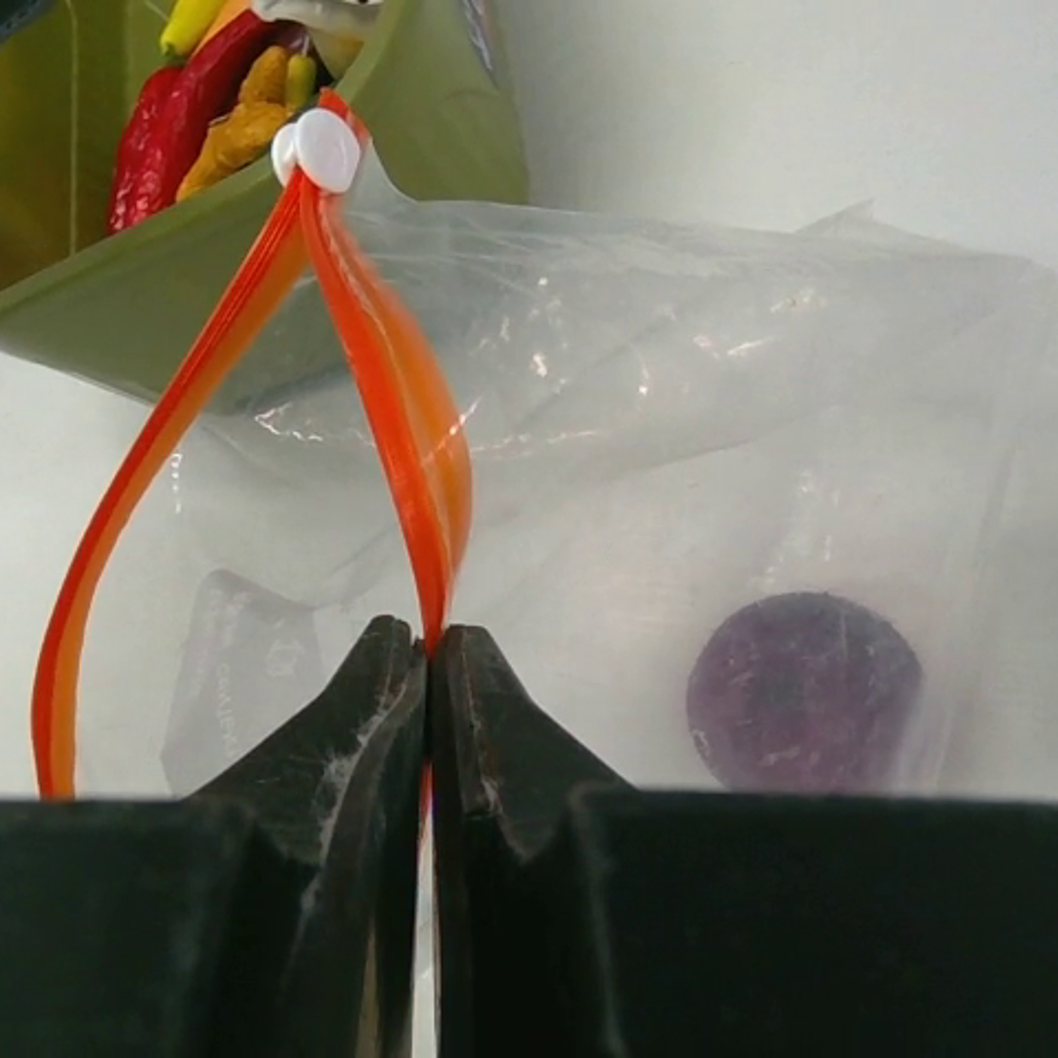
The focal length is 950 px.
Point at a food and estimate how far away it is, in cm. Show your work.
Location: (805, 673)
Endpoints: (688, 693), (918, 693)
Apparent size = 918 - 688 = 230 px
Actual size ≈ 7.8 cm
Distance from the camera = focal length × actual size / apparent size = 950 × 7.8 / 230 = 32.2 cm
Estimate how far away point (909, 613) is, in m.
0.336
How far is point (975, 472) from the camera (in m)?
0.339
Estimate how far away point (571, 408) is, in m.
0.390
